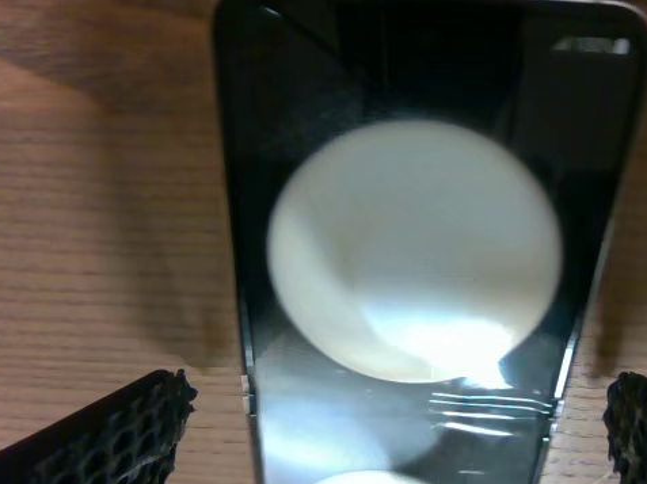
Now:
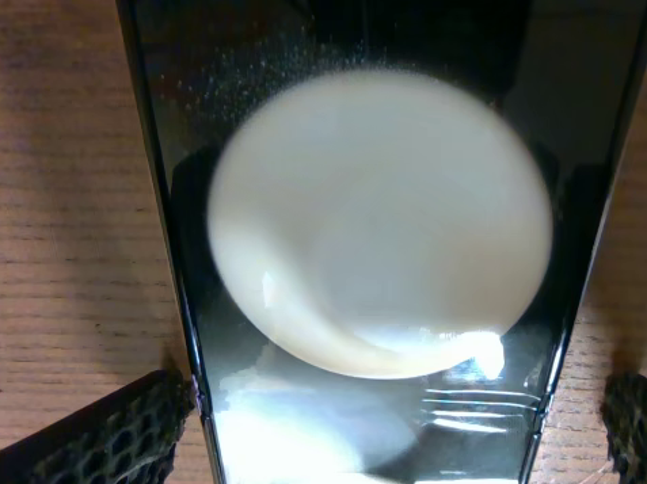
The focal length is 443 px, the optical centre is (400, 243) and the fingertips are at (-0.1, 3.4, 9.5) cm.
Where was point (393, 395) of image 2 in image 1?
[417, 398]
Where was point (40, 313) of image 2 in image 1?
[111, 319]
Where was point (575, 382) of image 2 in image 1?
[582, 391]
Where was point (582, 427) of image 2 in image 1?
[589, 434]
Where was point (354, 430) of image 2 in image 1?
[380, 430]
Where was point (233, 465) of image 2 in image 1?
[272, 460]
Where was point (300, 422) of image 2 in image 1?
[334, 421]
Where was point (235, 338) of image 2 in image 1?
[282, 341]
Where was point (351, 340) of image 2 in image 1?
[383, 347]
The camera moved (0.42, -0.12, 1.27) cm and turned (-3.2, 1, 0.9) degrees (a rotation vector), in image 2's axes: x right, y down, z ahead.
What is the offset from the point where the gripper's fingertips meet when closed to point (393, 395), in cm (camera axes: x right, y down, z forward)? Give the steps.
Match in image 1: (417, 398)
Lens distortion: small
Corrected for the turn = (417, 398) rotated by (3.2, -1, -0.9) degrees = (411, 370)
Disparity in y = 370 - 395 = -25 px
Pixels from centre = 370 - 243 = 127 px
Depth = (focal length * move down - pixels from centre * move ahead) / disparity = (443 * (-0.12) - 127 * 1.27) / (-25) = (-53.16 - 161.29) / (-25) = -214.45 / (-25) = 8.6 cm
Right of the camera = (x - centre x) * depth / focal length = (393 - 400) * 8.6 / 443 = -0.1 cm
Down from the camera = (y - centre y) * depth / focal length = (395 - 243) * 8.6 / 443 = 3.0 cm
From the fingertips = (right, down, depth) - fingertips = (-0.1, 3.0, 8.6) - (-0.1, 3.4, 9.5) = (0.0, -0.4, -0.9) cm
Would closing now pinch that exact spot? yes
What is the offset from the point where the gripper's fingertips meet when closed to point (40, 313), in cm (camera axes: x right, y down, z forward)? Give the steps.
Match in image 1: (111, 319)
Lens distortion: small
Corrected for the turn = (111, 319) rotated by (3.2, -1, -0.9) degrees = (103, 299)
Disparity in x = 103 - 40 = 63 px
Pixels from centre = 103 - 400 = -297 px
Depth = (focal length * move right - pixels from centre * move ahead) / disparity = (443 * 0.42 - (-297) * 1.27) / 63 = (186.06 - (-377.19)) / 63 = 563.25 / 63 = 8.9 cm
Right of the camera = (x - centre x) * depth / focal length = (40 - 400) * 8.9 / 443 = -7.2 cm
Down from the camera = (y - centre y) * depth / focal length = (313 - 243) * 8.9 / 443 = 1.4 cm
From the fingertips = (right, down, depth) - fingertips = (-7.2, 1.4, 8.9) - (-0.1, 3.4, 9.5) = (-7.1, -2.0, -0.6) cm
Would closing now pinch that exact spot? no
